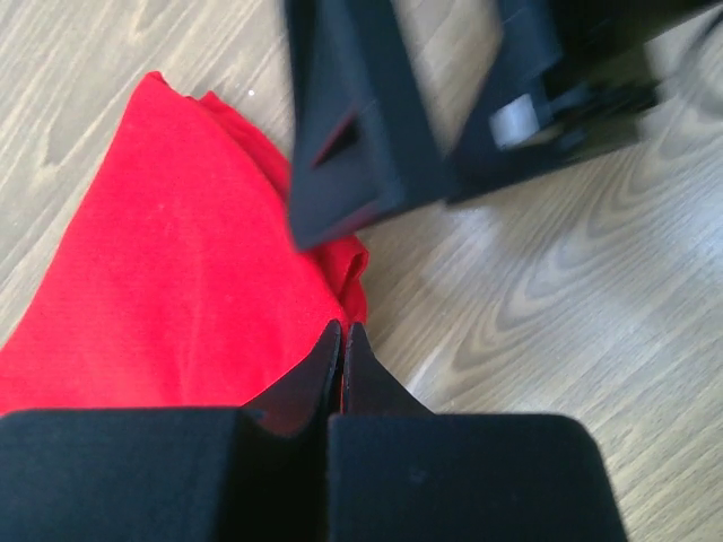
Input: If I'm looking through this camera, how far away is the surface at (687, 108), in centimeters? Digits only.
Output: 19.7
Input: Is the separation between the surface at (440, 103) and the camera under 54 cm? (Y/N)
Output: Y.
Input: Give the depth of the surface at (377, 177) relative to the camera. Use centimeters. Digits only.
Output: 9.2
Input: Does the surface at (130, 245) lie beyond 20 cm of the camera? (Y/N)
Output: Y.
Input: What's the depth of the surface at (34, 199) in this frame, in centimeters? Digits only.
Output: 29.5
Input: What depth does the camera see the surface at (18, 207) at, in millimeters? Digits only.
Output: 299
